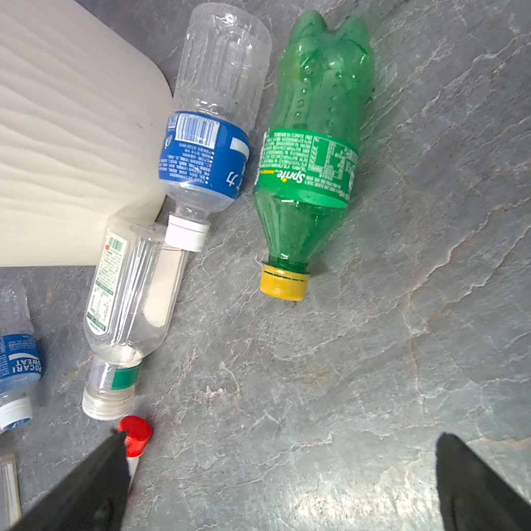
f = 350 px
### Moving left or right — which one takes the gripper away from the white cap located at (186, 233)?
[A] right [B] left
A

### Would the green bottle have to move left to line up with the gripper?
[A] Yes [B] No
A

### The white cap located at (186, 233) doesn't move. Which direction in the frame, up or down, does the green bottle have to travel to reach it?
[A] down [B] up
A

